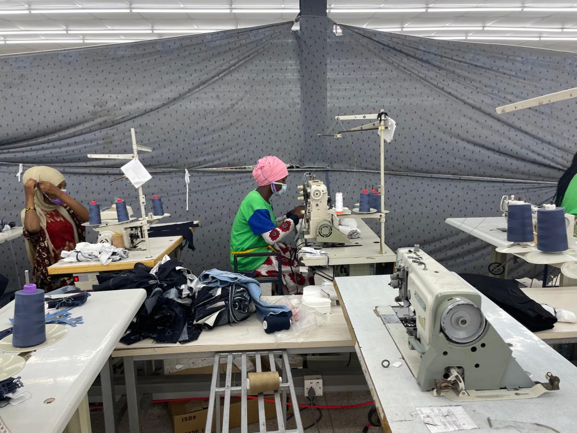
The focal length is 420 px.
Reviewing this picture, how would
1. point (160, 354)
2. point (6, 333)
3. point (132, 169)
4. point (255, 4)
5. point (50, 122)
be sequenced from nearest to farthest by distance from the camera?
1. point (6, 333)
2. point (160, 354)
3. point (132, 169)
4. point (50, 122)
5. point (255, 4)

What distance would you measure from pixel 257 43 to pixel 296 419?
4012 millimetres

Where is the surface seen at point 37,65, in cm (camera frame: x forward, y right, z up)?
(433, -261, 157)

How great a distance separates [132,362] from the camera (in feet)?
6.41

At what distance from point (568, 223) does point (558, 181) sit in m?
2.83

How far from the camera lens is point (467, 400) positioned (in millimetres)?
1205

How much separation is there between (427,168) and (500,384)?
3715 mm

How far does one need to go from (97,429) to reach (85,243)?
4.50 ft

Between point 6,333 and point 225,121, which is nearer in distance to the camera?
point 6,333

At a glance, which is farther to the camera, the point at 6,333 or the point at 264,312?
the point at 264,312

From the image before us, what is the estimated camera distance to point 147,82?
14.6 feet

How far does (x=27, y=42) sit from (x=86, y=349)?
9637 mm

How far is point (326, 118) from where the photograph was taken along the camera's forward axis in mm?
4566

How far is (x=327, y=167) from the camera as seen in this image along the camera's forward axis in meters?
4.62

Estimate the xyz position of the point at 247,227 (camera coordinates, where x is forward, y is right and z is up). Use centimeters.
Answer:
(356, -35, -9)

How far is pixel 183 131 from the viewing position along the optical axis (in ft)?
14.9

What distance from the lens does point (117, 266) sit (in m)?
3.04

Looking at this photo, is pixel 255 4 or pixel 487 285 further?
pixel 255 4

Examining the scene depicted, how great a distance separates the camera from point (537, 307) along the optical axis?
6.04 feet

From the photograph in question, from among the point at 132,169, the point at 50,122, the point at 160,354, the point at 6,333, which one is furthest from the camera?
the point at 50,122

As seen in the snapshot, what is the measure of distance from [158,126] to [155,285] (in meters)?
2.83

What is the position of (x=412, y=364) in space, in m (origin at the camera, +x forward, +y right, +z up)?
(1.37, 0.41, -0.49)

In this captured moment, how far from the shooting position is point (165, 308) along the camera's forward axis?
2.03 meters
